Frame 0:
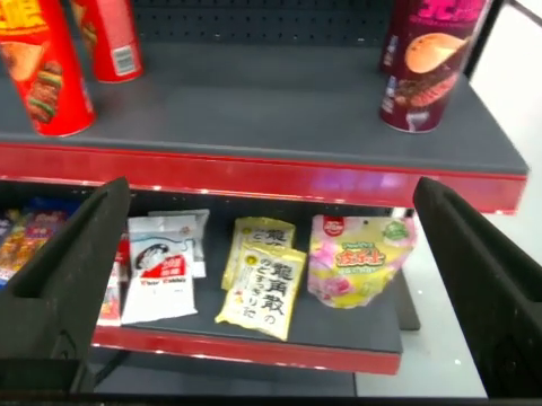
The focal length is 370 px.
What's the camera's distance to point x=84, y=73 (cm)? about 50.4 cm
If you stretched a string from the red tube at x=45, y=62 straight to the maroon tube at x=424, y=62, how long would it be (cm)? about 35.7 cm
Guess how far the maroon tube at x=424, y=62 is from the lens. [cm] about 36.8 cm
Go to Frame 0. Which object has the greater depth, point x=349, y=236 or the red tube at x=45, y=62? point x=349, y=236
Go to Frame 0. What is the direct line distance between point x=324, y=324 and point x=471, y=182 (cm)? about 44.2 cm
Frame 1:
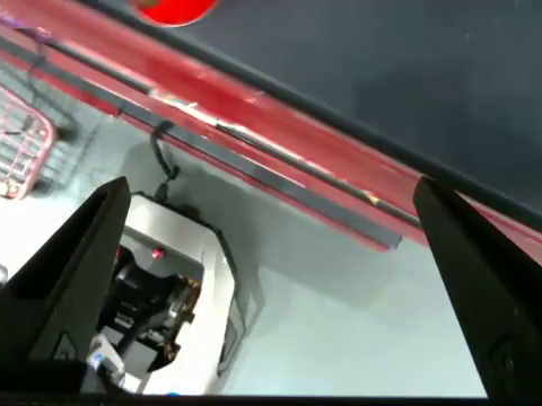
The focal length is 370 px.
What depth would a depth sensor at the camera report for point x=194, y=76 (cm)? about 23.4 cm
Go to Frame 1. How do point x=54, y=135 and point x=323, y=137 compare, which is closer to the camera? point x=323, y=137
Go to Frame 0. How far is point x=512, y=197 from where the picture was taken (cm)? about 38.9 cm
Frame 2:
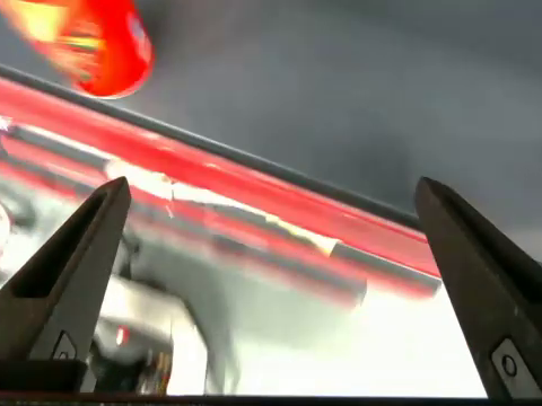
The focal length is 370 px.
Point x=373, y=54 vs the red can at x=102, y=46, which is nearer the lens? the red can at x=102, y=46
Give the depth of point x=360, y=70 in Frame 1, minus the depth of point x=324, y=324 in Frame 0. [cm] -50.0 cm
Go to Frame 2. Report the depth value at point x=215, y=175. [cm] about 28.1 cm
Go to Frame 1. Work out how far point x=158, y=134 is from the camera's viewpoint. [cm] about 110.8 cm
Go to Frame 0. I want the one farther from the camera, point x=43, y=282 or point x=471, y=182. point x=471, y=182
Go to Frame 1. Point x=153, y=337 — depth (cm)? about 104.7 cm
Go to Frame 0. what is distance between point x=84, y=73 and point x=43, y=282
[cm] about 51.4 cm
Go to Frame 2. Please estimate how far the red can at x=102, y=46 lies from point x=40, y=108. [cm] about 10.4 cm
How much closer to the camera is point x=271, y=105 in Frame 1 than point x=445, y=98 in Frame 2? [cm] 7.0 cm
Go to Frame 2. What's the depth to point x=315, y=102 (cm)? about 28.7 cm
